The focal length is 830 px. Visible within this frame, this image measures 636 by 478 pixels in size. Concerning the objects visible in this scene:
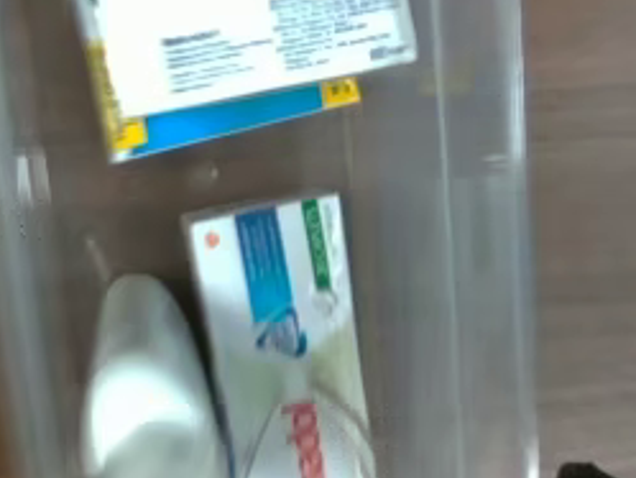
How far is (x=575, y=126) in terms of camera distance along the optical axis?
327 millimetres

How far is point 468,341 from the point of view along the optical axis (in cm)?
33.3

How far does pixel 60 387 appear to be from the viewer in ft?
0.966

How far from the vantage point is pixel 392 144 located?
31.0cm

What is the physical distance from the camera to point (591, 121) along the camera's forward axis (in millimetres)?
328

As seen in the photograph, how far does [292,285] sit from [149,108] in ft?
0.291

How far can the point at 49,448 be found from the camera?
29.8 centimetres

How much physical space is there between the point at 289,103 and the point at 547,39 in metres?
0.110

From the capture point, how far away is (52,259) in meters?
0.285

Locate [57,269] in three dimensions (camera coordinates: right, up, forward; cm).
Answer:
(-9.3, -1.1, 28.6)

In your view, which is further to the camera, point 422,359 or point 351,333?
point 422,359

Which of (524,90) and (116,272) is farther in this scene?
(524,90)

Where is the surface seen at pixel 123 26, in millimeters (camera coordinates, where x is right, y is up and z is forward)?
(-49, 54, 204)

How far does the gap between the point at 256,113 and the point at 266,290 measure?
0.058m

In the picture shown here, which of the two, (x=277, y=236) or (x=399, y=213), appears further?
(x=399, y=213)

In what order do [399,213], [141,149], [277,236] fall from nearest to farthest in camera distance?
[141,149] < [277,236] < [399,213]

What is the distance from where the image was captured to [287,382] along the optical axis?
281 millimetres

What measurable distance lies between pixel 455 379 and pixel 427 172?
0.266 ft

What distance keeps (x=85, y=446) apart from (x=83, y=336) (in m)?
0.094

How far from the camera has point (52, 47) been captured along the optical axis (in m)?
0.271

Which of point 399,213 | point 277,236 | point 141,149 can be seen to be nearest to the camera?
point 141,149

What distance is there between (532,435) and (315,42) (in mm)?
201

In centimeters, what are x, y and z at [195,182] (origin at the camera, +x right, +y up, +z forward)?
(-4.4, 2.0, 29.3)
